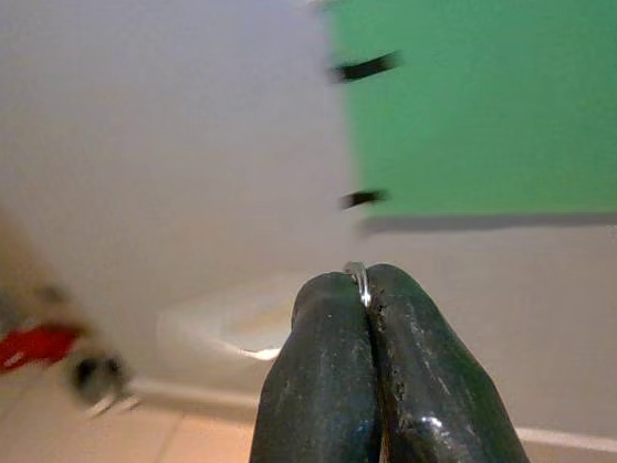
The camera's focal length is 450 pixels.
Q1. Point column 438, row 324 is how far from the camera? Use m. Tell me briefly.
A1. The depth of point column 438, row 324 is 0.068 metres.

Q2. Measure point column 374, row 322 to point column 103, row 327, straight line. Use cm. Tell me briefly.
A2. Measured in 3D, the distance from point column 374, row 322 to point column 103, row 327 is 95.0 centimetres.

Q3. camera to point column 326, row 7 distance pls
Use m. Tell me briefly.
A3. The range from the camera to point column 326, row 7 is 0.385 metres.

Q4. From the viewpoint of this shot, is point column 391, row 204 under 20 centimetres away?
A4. no

